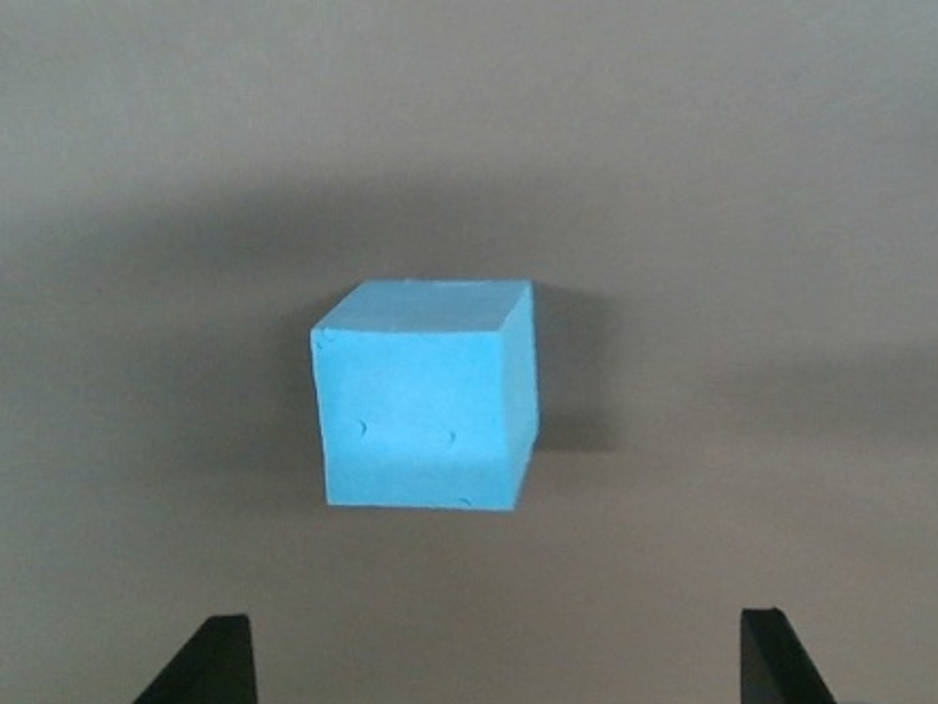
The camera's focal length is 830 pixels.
Operator: gripper to the blue block: go left or go right?
Robot: left
Operator: How far in front of the tool tip does the blue block sit along the gripper's pointing direction, ignoring sideways offset in inches? Number only.
Robot: 2.5
Operator: Should the gripper go up or down in the onboard camera view so it's aimed squarely at the blue block?
Robot: up
